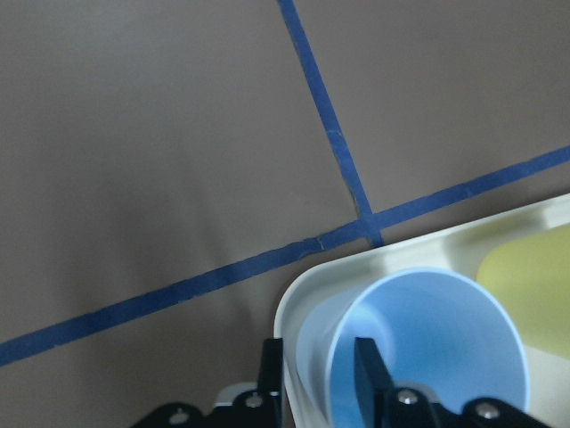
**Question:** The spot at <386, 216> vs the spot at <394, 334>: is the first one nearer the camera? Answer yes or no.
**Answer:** No

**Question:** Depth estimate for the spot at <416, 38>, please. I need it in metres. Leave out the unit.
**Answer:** 0.268

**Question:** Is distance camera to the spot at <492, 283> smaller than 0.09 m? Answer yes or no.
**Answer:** No

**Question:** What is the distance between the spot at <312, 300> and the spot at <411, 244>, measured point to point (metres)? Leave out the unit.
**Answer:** 0.066

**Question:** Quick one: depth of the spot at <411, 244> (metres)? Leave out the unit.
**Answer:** 0.234

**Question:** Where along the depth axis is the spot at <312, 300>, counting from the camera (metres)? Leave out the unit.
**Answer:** 0.217

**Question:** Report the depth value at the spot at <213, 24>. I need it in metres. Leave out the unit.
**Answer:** 0.236

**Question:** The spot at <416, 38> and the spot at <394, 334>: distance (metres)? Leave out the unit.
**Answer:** 0.187

